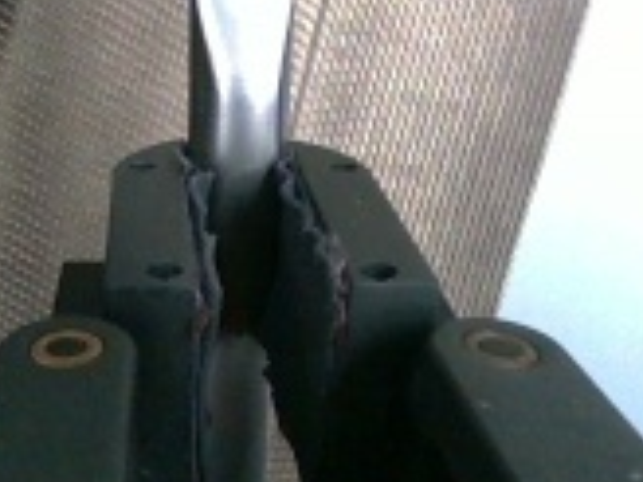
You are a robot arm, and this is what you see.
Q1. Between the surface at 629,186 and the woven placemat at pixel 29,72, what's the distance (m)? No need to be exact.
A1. about 0.12 metres

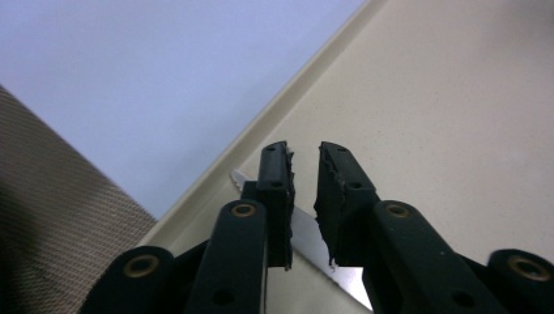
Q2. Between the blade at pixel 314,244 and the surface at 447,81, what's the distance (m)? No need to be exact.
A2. about 0.13 metres

